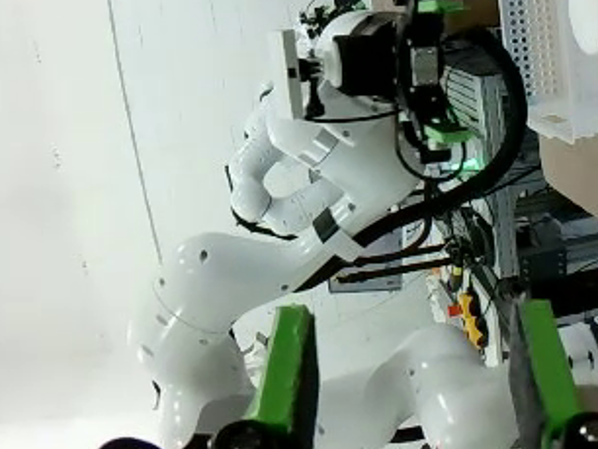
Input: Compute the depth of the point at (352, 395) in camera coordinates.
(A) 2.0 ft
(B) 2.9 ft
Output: (B) 2.9 ft
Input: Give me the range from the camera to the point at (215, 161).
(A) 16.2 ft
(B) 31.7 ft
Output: (A) 16.2 ft
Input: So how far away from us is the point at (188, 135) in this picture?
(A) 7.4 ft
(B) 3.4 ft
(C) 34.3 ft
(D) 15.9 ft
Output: (D) 15.9 ft
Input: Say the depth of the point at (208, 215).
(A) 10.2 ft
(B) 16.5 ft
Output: (B) 16.5 ft
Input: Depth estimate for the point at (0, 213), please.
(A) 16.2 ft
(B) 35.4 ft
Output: (A) 16.2 ft
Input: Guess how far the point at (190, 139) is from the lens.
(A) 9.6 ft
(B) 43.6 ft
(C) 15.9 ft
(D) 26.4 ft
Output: (C) 15.9 ft
